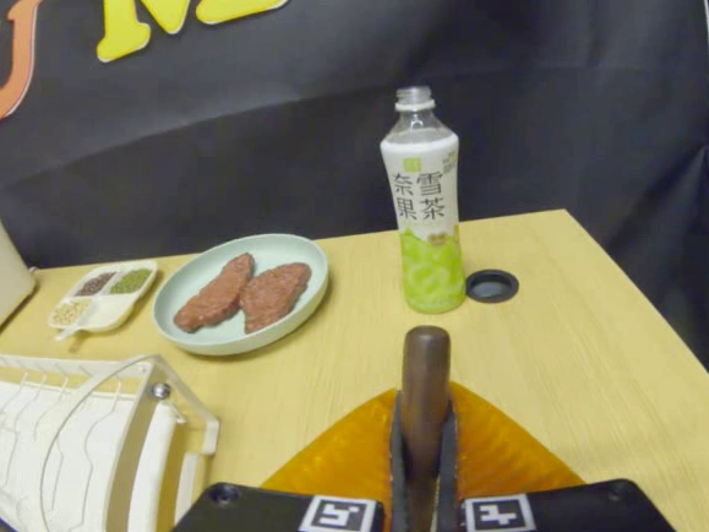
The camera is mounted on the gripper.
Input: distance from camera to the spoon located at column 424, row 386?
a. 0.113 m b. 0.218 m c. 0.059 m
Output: a. 0.113 m
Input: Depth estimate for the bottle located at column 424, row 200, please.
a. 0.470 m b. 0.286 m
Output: b. 0.286 m
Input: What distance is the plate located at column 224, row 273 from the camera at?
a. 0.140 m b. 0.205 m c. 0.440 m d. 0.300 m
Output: c. 0.440 m
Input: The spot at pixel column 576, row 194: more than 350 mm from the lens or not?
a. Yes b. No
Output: a. Yes
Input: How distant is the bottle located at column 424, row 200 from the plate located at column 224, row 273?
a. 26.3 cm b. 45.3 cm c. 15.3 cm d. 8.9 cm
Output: a. 26.3 cm
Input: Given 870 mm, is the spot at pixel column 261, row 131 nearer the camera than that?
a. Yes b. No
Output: a. Yes
